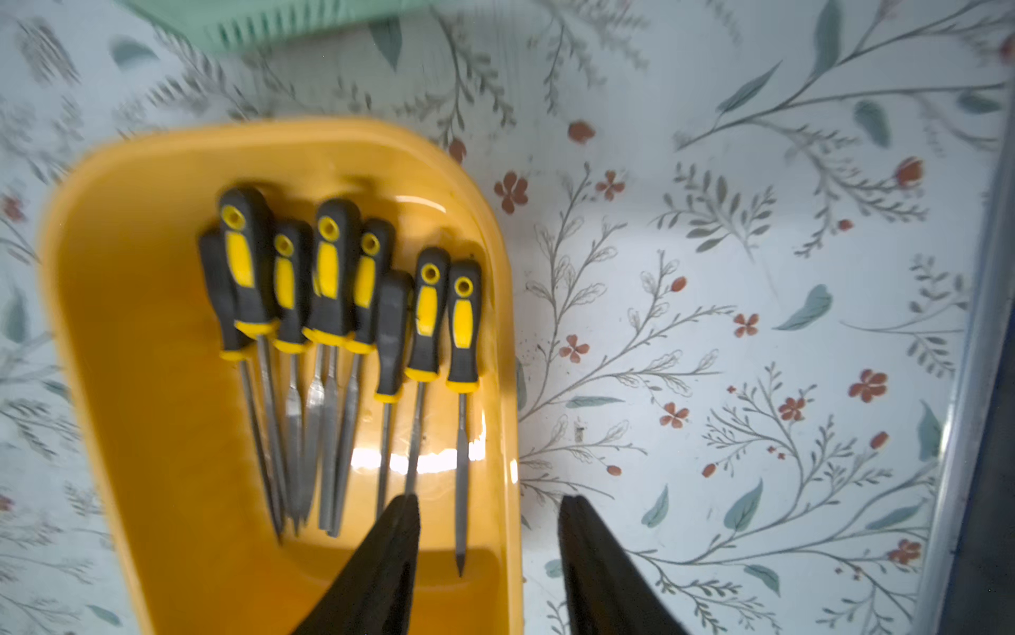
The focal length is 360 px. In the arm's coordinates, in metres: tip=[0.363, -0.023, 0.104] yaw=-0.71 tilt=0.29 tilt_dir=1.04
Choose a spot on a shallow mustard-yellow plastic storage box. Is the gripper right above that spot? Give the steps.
Shallow mustard-yellow plastic storage box: pixel (213, 578)
Where the gripper would land: (504, 378)
Error right in the image ≈ -0.149 m
Error up in the image ≈ -0.094 m
Image right, in the arm's axes = (cos(yaw), sin(yaw)) = (cos(-0.71), sin(-0.71)) = (0.758, -0.652)
Image up, in the arm's axes = (-sin(yaw), cos(yaw)) = (0.652, 0.758)
Move = error right × image right + error up × image up = -0.149 × (0.758, -0.652) + (-0.094) × (0.652, 0.758) = (-0.174, 0.026) m
Goal = tip + move = (0.363, -0.023) + (-0.174, 0.026) = (0.189, 0.003) m
Length of the move = √((-0.174)² + 0.026²) = 0.176 m
Lined up (within 0.02 m)? 0.176 ≥ 0.02, so no
